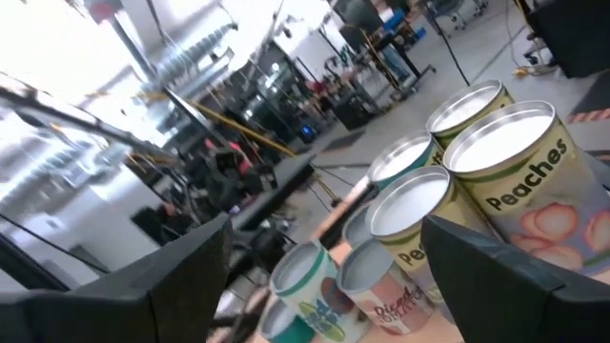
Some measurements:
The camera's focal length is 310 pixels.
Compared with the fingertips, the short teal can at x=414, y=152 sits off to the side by 88 mm right.
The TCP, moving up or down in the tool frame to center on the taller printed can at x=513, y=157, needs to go 4 mm up.
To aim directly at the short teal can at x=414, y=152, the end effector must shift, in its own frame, down.
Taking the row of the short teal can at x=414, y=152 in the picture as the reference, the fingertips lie below it.
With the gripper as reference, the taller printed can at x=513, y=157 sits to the right.
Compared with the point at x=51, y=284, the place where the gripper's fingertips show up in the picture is higher.
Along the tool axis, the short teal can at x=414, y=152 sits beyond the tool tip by 166 mm.
